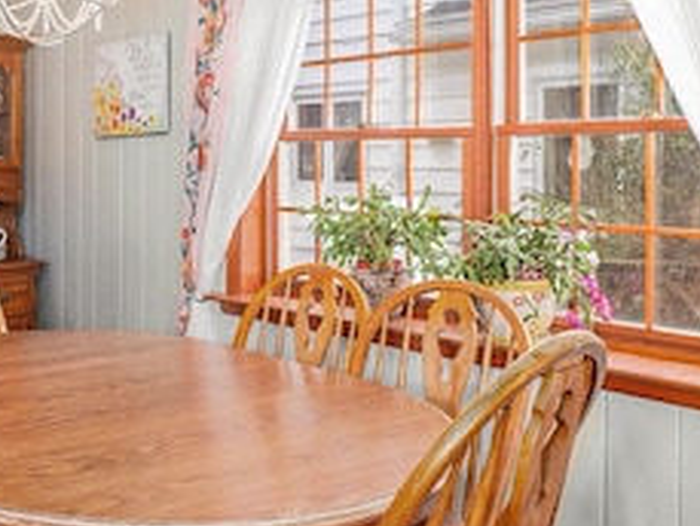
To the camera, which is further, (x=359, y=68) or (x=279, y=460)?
(x=359, y=68)

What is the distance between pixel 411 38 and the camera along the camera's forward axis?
10.7 feet

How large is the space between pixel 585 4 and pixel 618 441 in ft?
3.73

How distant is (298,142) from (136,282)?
959 mm

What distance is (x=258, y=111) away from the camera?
331cm

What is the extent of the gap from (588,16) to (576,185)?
17.9 inches

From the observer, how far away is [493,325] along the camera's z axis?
2759mm

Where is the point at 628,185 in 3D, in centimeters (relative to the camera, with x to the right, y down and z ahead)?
(70, -22, 284)

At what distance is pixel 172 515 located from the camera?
154cm

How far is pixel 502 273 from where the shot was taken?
272 cm

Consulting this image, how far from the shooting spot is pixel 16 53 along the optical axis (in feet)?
14.5

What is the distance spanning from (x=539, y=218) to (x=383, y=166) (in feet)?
2.04

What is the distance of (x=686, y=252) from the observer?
9.12ft

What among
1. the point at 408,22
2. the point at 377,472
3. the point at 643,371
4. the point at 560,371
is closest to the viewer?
the point at 560,371

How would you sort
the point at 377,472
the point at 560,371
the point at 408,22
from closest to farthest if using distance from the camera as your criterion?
1. the point at 560,371
2. the point at 377,472
3. the point at 408,22

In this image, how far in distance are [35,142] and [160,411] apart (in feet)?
9.66

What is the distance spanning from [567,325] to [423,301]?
482 millimetres

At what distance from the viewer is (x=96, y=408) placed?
208 centimetres

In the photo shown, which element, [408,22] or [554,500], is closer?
[554,500]

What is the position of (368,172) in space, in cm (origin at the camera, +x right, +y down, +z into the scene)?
(5, -31, 343)

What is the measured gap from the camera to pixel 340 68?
3484 mm

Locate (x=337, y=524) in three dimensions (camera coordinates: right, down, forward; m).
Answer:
(-0.03, 0.39, 1.60)

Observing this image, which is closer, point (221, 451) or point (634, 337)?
point (221, 451)
